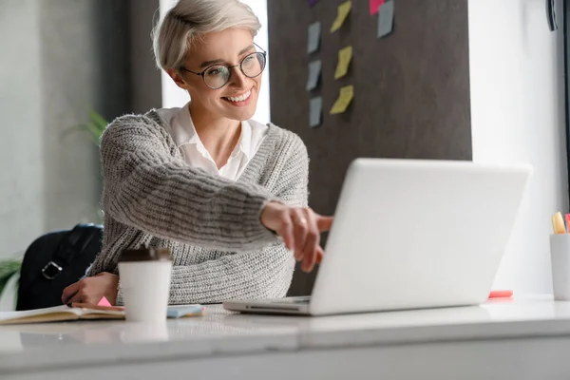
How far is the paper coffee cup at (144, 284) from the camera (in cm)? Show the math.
Endpoints: (144, 246), (144, 321)
Physical size ≈ 9.1 cm
Size in pixels = 321 - 246 = 75 px
Focal length ≈ 810 px
Depth = focal length × physical size / size in pixels = 810 × 9.1 / 75 = 98.3 cm
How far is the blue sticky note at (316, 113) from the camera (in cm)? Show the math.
Endpoints: (316, 96), (315, 127)
Physical size ≈ 11.4 cm
Size in pixels = √((316 - 315)² + (127 - 96)²) = 31 px
Depth = focal length × physical size / size in pixels = 810 × 11.4 / 31 = 297.9 cm
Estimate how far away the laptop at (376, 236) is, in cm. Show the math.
Endpoints: (223, 305), (530, 170)
Physical size ≈ 41.6 cm
Size in pixels = √((530 - 223)² + (305 - 170)²) = 335 px
Depth = focal length × physical size / size in pixels = 810 × 41.6 / 335 = 100.6 cm
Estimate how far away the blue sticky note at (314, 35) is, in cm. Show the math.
Endpoints: (314, 22), (313, 52)
Physical size ≈ 11.2 cm
Size in pixels = √((314 - 313)² + (52 - 22)²) = 30 px
Depth = focal length × physical size / size in pixels = 810 × 11.2 / 30 = 302.4 cm
